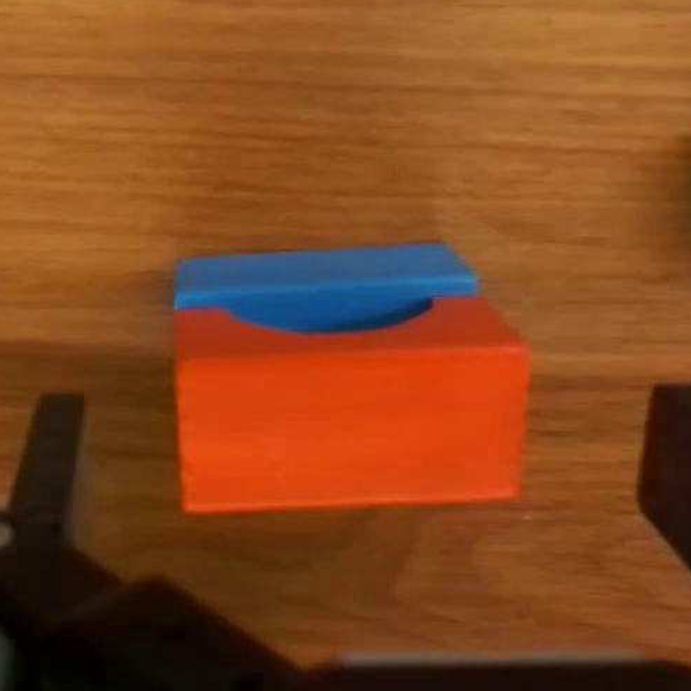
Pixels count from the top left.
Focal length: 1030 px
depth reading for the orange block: 180 mm.
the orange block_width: 31 mm.
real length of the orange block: 60 mm.
